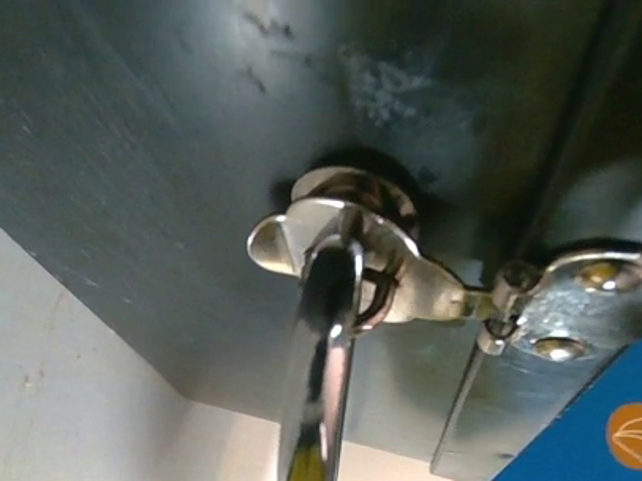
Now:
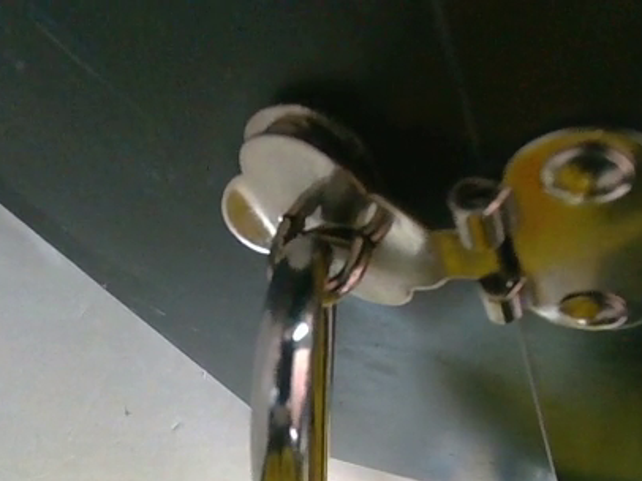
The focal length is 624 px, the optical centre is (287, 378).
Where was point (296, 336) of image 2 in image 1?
moved
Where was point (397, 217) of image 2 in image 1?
moved
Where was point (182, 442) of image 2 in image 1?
out of view
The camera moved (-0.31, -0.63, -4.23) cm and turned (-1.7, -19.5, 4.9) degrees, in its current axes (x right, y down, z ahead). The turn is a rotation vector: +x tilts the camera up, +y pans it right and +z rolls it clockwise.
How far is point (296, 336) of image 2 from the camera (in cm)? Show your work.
In image 1: it moved, so can't triangulate
Depth ≈ 5.5 cm
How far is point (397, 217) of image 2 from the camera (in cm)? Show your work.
In image 1: it moved, so can't triangulate
Depth ≈ 5.7 cm
